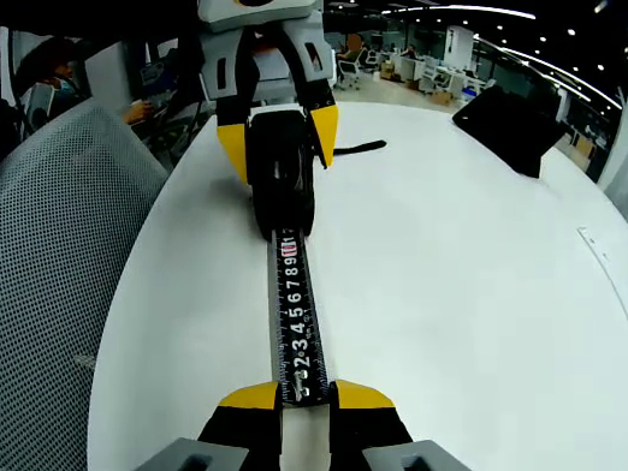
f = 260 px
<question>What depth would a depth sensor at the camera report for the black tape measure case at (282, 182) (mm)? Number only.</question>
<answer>178</answer>
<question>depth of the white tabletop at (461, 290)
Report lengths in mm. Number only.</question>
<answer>159</answer>
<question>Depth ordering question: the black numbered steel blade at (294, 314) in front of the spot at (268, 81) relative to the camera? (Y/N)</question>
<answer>Y</answer>
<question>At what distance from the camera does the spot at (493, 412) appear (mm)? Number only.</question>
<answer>95</answer>
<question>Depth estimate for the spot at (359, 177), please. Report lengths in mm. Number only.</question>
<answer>268</answer>
